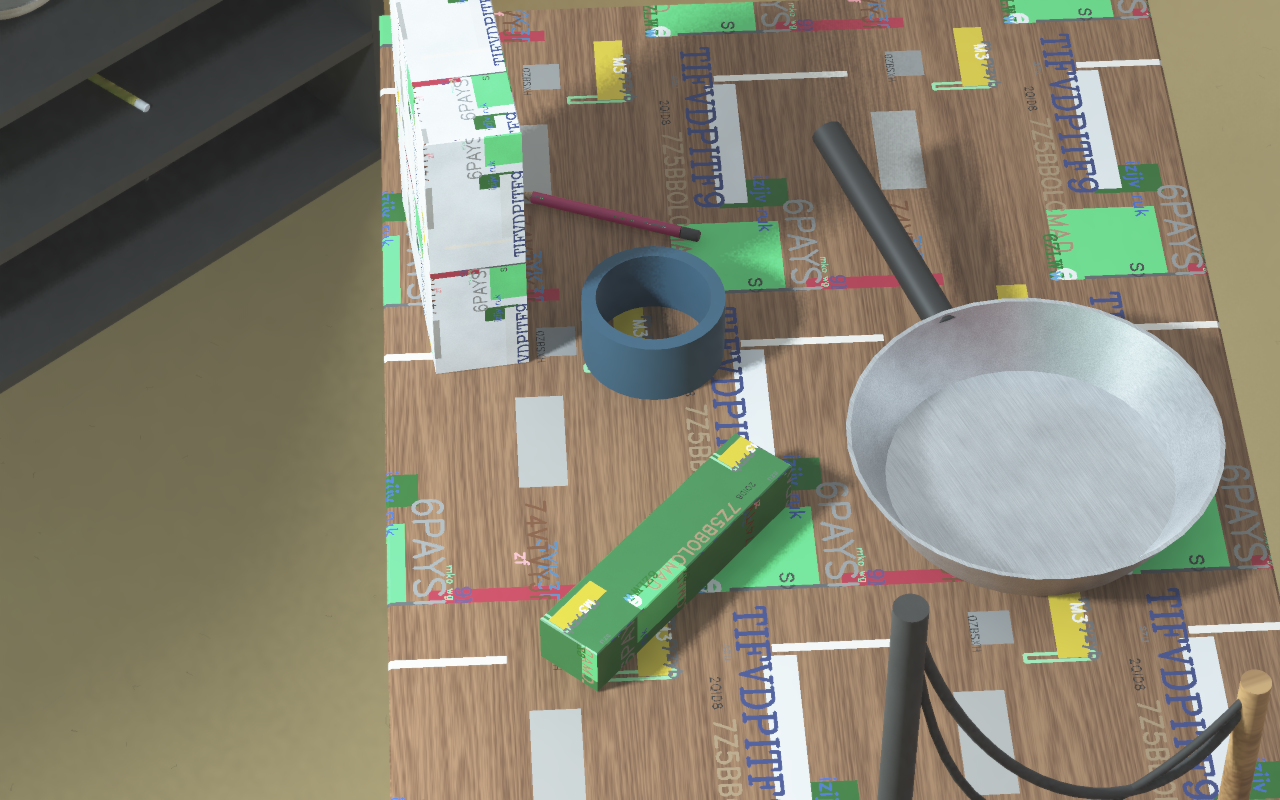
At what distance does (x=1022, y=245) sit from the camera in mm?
2554

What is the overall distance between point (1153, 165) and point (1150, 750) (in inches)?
20.09

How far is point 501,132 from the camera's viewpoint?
232.7cm

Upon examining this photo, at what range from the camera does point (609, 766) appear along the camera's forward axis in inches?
88.82

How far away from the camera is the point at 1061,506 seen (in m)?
2.390

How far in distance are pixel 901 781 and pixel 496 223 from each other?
24.55 inches

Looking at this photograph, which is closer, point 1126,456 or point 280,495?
point 1126,456

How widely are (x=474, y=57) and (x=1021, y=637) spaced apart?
501 mm

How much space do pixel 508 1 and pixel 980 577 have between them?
1894 millimetres

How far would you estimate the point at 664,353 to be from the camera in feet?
7.960

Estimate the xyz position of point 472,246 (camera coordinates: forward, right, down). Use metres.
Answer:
(2.392, -0.107, -0.098)

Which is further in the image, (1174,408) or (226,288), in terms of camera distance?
(226,288)

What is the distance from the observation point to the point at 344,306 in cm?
378.9

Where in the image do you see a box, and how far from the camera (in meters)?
(461, 180), 2.347 meters

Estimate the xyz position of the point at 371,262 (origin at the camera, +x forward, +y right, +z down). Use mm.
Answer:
(3831, -274, -140)

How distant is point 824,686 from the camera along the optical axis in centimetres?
229.7

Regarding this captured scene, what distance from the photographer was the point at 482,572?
7.738 feet

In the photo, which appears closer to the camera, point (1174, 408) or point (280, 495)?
point (1174, 408)
